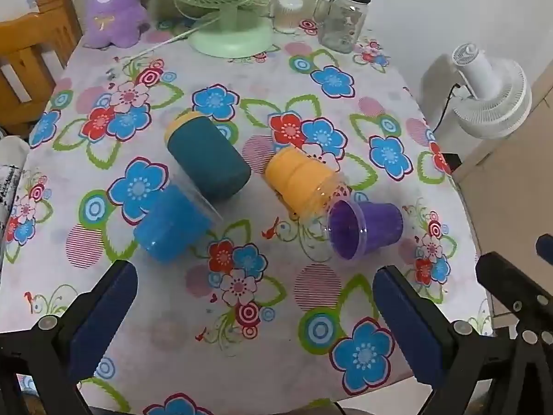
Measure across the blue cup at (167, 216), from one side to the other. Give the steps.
Real size ≈ 5.9 cm
Edge pixels: (153, 202), (192, 243)
Apparent size = √((192 − 153)² + (243 − 202)²) = 57 px
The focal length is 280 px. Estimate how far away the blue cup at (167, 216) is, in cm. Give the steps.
Distance from the camera = focal length × real size / apparent size = 280 × 5.9 / 57 = 29.0 cm
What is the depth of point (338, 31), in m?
0.496
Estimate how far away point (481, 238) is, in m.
1.149
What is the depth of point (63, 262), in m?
0.293
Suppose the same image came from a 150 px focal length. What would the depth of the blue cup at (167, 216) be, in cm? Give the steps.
Distance from the camera = focal length × real size / apparent size = 150 × 5.9 / 57 = 15.5 cm
